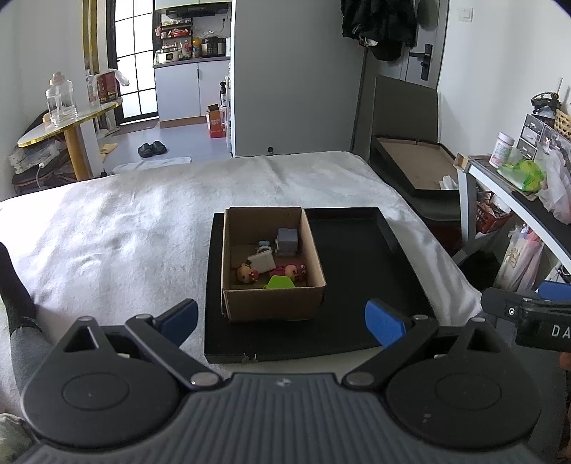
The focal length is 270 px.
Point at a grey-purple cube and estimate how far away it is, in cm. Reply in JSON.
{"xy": [287, 241], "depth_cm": 47.6}
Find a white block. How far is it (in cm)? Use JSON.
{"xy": [262, 262], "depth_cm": 45.2}
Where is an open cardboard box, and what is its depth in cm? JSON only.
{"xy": [272, 303], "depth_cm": 35.9}
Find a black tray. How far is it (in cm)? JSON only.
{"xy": [360, 285], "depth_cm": 47.0}
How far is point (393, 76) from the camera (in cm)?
120.1
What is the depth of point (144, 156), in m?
1.86
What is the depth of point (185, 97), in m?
2.28
